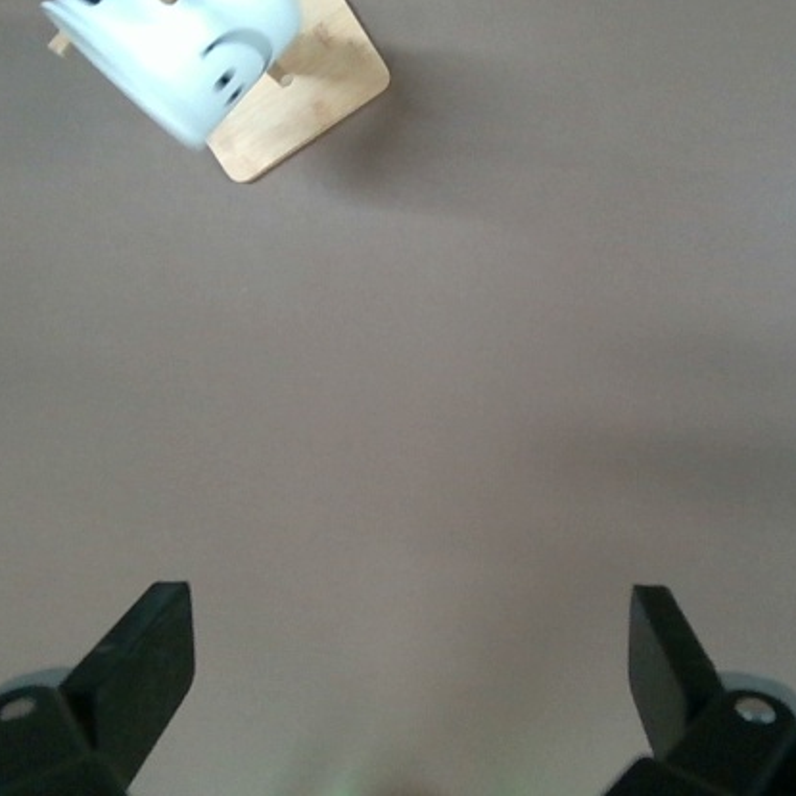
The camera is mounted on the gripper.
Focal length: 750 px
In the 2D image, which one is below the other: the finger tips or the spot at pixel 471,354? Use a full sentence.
The finger tips appear below the spot at pixel 471,354 in the 2D image.
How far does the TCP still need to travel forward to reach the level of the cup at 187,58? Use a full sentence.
The forward distance from the fingertips along the approach axis to the cup at 187,58 is 18.6 centimetres.
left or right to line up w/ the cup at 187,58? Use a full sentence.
The side of the gripper that the cup at 187,58 is on is the left.
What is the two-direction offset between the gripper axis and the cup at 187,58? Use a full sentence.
The in-plane displacement from the gripper axis to the cup at 187,58 amounts to 11.3 centimetres to the left and 17.6 centimetres up.
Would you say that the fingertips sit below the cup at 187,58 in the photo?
Yes.
